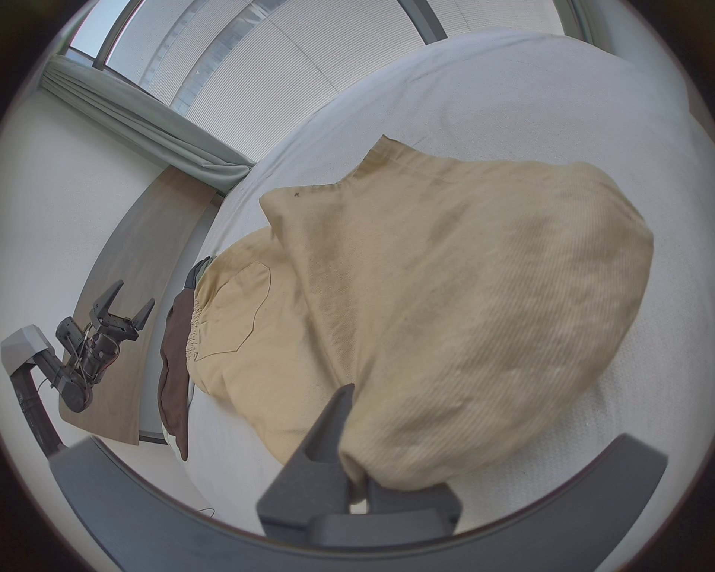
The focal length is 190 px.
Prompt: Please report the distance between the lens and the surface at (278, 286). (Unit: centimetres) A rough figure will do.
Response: About 20 centimetres.

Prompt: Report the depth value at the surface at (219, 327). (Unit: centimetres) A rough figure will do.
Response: Approximately 23 centimetres.

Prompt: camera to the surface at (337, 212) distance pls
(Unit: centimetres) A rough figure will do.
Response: 17 centimetres or so.

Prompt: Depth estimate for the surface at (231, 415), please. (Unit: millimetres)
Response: It's 189 millimetres away.

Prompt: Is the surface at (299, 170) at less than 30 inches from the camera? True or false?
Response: true

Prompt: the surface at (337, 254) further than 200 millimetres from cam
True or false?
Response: false

